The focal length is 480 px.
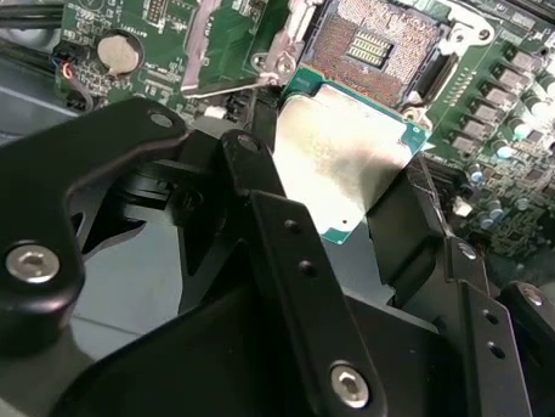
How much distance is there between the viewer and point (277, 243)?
84 millimetres

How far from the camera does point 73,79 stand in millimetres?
229

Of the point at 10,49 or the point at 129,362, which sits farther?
the point at 10,49

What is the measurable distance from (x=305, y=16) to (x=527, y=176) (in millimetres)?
159

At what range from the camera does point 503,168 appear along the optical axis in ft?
0.880

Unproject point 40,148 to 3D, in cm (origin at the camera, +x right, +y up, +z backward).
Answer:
(-4.1, 1.0, -8.5)

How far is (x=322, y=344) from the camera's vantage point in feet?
0.227

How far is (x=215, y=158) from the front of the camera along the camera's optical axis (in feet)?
0.376

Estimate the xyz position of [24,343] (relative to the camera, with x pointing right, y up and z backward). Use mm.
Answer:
(-33, -17, -65)

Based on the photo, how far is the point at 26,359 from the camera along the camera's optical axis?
66 mm

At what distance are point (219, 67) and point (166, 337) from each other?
194 millimetres

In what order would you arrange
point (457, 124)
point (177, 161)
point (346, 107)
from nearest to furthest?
point (177, 161) < point (346, 107) < point (457, 124)

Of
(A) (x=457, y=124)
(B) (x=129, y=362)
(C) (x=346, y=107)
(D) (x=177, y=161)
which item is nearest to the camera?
(B) (x=129, y=362)

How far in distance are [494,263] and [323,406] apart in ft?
0.905

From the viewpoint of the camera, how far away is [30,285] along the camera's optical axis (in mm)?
63

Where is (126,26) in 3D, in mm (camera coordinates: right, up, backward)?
(-73, 89, -231)

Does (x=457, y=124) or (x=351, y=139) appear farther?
(x=457, y=124)

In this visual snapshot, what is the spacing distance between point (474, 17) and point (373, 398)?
0.670 feet

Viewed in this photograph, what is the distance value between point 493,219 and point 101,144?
258mm

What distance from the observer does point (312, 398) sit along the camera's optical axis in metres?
0.063

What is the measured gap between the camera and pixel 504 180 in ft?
0.896

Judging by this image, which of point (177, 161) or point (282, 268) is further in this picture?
point (177, 161)

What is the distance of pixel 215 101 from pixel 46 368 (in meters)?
0.186
